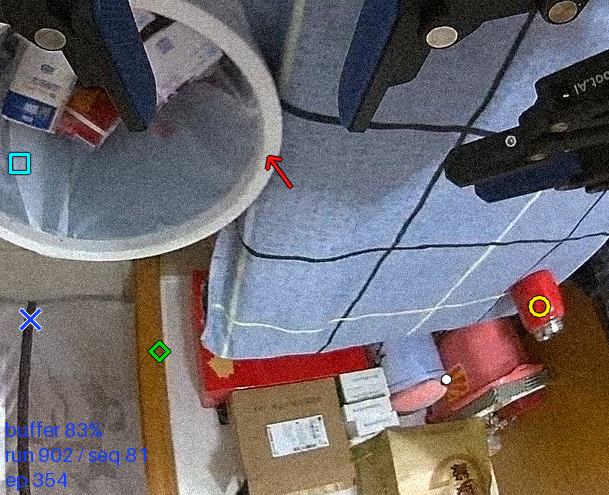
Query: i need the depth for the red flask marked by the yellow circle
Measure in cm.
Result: 62.2 cm
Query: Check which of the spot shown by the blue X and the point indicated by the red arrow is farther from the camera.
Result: the spot shown by the blue X
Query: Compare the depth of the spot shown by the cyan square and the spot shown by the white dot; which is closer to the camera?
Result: the spot shown by the cyan square
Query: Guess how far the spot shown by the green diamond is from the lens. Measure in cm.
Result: 105.3 cm
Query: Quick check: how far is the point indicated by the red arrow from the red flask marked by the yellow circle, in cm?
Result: 55.0 cm
